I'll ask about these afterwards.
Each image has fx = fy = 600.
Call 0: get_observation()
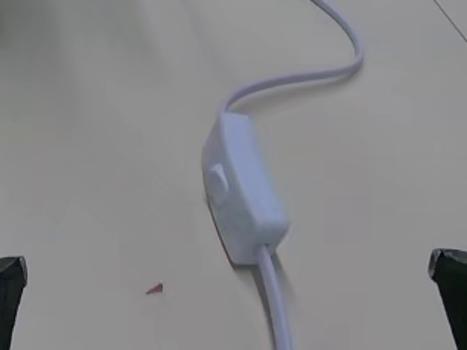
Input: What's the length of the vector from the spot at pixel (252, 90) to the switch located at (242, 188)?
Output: Estimated: 7.9 centimeters.
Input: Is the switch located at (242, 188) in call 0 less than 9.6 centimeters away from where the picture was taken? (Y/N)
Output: N
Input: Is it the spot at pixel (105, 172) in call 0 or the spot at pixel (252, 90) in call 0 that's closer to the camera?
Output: The spot at pixel (105, 172) in call 0 is in front.
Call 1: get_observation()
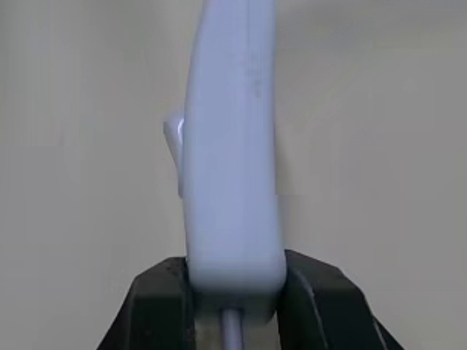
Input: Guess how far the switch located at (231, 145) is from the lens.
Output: 9.4 centimeters or so.
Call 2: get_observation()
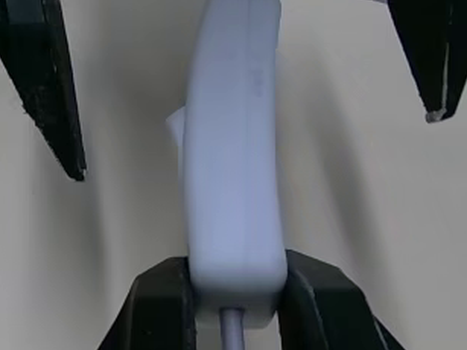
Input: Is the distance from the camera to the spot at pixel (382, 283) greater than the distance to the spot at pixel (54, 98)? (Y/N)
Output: Y
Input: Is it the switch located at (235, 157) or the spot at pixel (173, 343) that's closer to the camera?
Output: The spot at pixel (173, 343) is closest.
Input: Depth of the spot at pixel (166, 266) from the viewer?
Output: About 8.8 centimeters from the camera.
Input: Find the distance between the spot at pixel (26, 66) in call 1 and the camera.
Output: Maybe 14.3 centimeters.
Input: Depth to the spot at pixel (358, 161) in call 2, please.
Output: Roughly 22.0 centimeters from the viewpoint.
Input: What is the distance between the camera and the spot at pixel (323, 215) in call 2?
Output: About 20.3 centimeters from the camera.
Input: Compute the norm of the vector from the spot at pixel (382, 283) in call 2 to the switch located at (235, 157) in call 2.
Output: ~11.7 centimeters
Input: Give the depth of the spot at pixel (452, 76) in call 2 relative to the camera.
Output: Looks like 12.1 centimeters.
